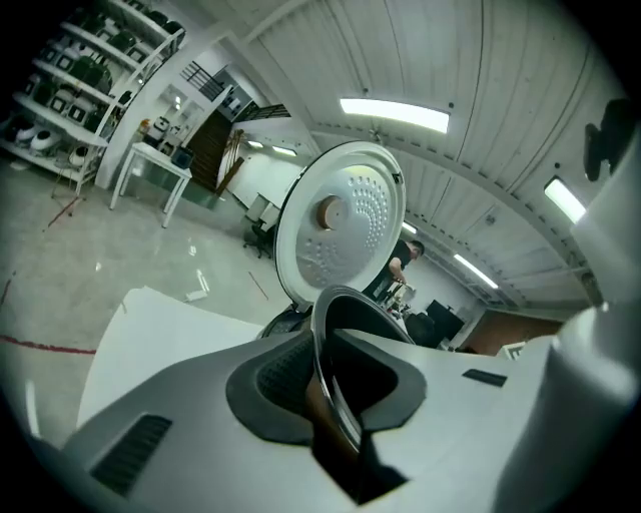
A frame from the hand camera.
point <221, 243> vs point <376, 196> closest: Point <376, 196>
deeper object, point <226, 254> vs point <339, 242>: Point <226, 254>
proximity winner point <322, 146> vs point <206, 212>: Point <206, 212>
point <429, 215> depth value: 2.8 m
